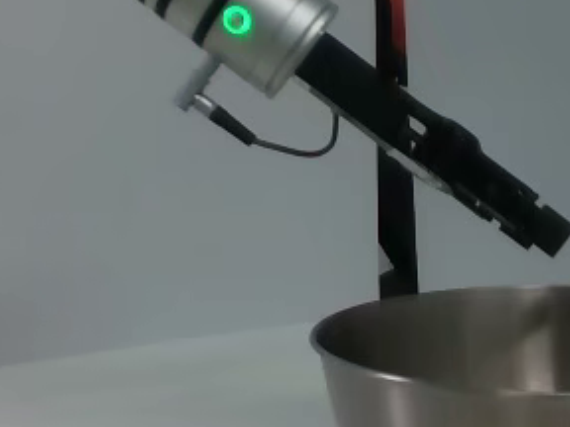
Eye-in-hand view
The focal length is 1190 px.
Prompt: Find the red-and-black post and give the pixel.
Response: 390,2

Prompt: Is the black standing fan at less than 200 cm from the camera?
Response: Not in this picture.

